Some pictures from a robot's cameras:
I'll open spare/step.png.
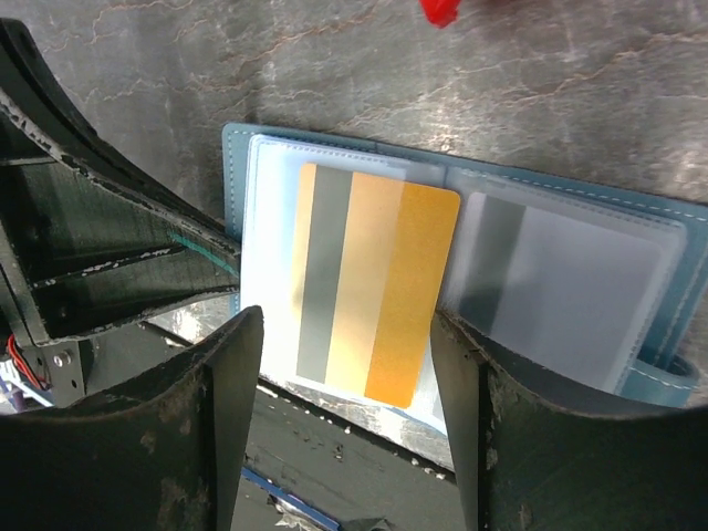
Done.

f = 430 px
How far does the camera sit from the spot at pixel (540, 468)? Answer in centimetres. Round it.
7
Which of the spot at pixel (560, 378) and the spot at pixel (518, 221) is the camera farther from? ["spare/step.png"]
spot at pixel (518, 221)
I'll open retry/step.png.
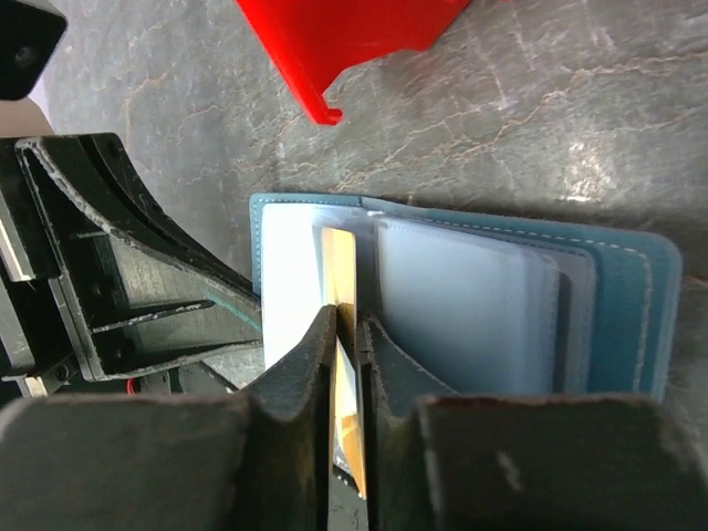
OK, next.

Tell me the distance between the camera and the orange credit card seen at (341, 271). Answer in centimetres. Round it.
14
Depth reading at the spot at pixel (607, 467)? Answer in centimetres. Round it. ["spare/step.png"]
5
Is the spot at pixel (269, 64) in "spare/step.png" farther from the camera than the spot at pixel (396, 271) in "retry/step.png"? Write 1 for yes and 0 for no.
1
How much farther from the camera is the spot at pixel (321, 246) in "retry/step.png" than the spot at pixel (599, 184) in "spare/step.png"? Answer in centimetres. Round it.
4
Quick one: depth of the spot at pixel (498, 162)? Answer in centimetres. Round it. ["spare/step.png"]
13
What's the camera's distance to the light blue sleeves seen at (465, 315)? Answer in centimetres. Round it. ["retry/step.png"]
11
